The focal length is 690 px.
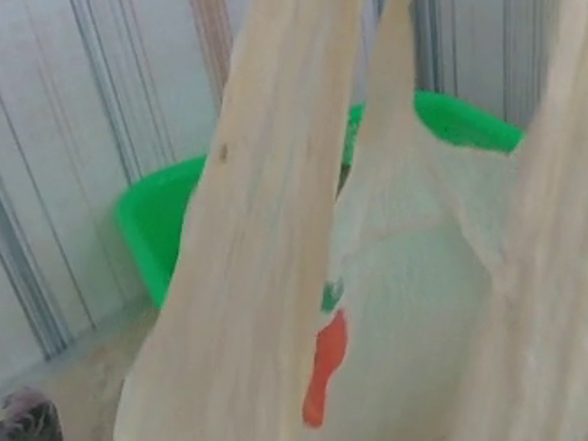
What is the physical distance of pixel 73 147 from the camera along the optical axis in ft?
2.050

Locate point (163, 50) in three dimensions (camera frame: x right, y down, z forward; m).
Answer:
(-0.125, -0.165, 0.665)

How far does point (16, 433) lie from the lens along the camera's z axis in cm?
8.2

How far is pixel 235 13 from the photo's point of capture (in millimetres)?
713

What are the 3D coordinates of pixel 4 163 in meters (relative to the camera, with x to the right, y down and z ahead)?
(-0.241, -0.048, 0.584)

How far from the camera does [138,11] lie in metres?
0.635

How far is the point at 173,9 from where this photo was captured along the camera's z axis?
2.167 feet

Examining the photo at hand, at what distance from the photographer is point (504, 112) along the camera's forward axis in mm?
874

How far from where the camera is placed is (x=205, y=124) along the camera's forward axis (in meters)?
0.725

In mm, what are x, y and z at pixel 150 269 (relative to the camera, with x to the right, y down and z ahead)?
(-113, 38, 558)

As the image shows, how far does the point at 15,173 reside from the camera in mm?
592

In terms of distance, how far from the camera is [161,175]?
2.257 ft
